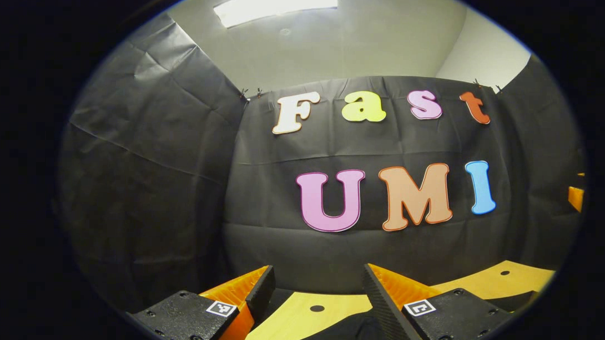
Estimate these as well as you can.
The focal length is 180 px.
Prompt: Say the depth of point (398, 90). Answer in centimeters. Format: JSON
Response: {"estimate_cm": 78.9}

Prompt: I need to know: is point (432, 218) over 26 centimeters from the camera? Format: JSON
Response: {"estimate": true}

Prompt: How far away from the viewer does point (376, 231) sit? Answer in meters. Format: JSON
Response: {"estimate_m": 0.596}

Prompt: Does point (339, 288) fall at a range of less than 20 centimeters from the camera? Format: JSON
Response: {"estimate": false}

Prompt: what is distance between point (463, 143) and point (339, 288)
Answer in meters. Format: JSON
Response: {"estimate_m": 0.962}

